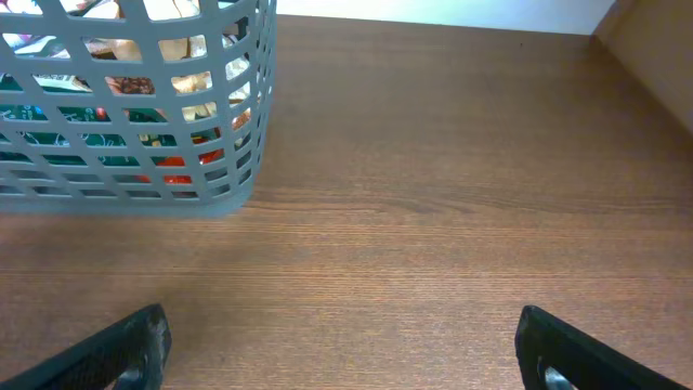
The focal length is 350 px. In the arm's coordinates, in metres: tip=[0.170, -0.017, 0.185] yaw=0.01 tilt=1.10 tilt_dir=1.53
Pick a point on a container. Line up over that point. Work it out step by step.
Container: at (131, 142)
Spot straight below the gripper: below the image
Error right in the image ≈ -0.143 m
Error up in the image ≈ 0.148 m
Image right, in the arm's axes = (cos(yaw), sin(yaw)) = (cos(0.01), sin(0.01)) = (1.000, 0.010)
Image up, in the arm's axes = (-sin(yaw), cos(yaw)) = (-0.010, 1.000)
Move = error right × image right + error up × image up = -0.143 × (1.000, 0.010) + 0.148 × (-0.010, 1.000) = (-0.144, 0.147) m
Goal = tip + move = (0.170, -0.017) + (-0.144, 0.147) = (0.026, 0.130) m
Length of the move = √((-0.144)² + 0.147²) = 0.206 m
Lined up before the move (within 0.02 m)? 0.206 ≥ 0.02, so no
